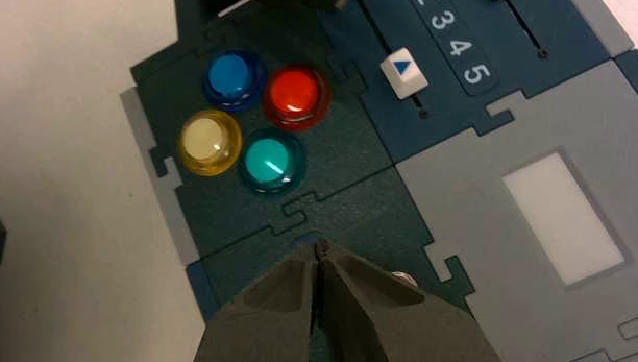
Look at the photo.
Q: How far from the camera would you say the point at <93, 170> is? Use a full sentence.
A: From the viewpoint of this photo, the point at <93, 170> is 31.7 cm away.
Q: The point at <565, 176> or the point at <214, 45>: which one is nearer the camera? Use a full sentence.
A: In this photo, of the point at <565, 176> and the point at <214, 45>, the one closer to the camera is the point at <565, 176>.
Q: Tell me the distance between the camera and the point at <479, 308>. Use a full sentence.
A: The z-distance from the camera to the point at <479, 308> is 18.7 cm.
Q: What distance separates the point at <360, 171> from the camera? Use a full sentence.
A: The point at <360, 171> lies at roughly 20.3 cm from the camera.
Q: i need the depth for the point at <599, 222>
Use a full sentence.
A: From the viewpoint of this photo, the point at <599, 222> is 18.5 cm away.
